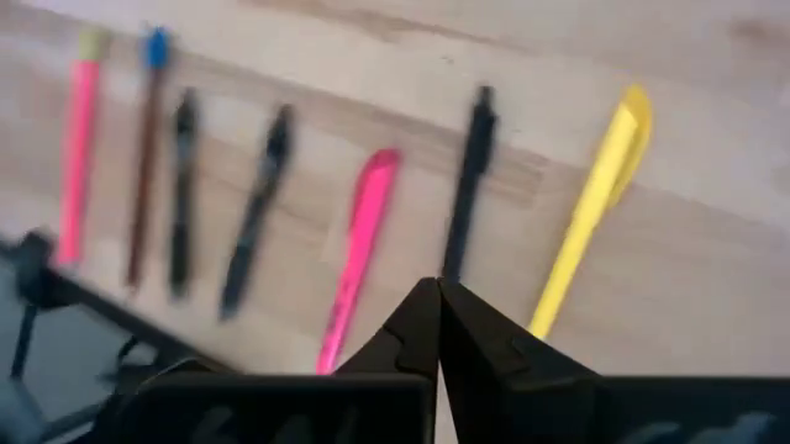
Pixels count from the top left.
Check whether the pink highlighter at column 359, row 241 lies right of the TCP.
no
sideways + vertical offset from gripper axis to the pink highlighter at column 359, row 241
left by 3.1 centimeters, down by 3.0 centimeters
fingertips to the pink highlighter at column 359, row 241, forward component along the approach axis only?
around 10.4 centimeters
